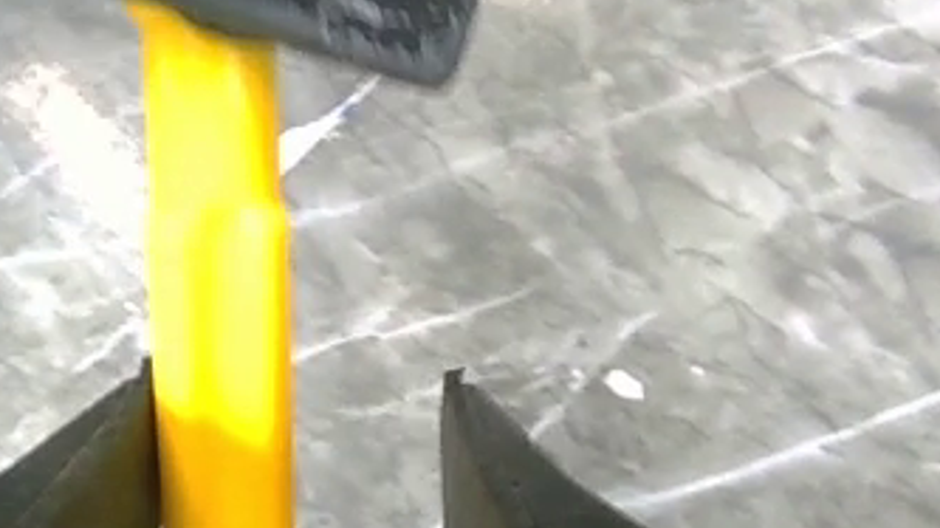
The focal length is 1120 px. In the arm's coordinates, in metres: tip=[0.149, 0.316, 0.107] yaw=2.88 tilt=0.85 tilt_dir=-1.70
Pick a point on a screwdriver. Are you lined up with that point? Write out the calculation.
Screwdriver: pixel (221, 283)
Spot straight below the gripper: (299, 409)
Error right in the picture ≈ -0.004 m
Error up in the picture ≈ 0.019 m
Picture right, in the arm's axes = (cos(yaw), sin(yaw)) = (cos(2.88), sin(2.88)) = (-0.966, 0.259)
Picture up, in the arm's axes = (-sin(yaw), cos(yaw)) = (-0.259, -0.966)
Move = error right · picture right + error up · picture up = -0.004 · (-0.966, 0.259) + 0.019 · (-0.259, -0.966) = (-0.001, -0.019) m
Target = tip + move = (0.149, 0.316) + (-0.001, -0.019) = (0.148, 0.297) m
Length of the move = √((-0.001)² + (-0.019)²) = 0.019 m
Lined up (within 0.02 m)? 0.019 < 0.02, so yes
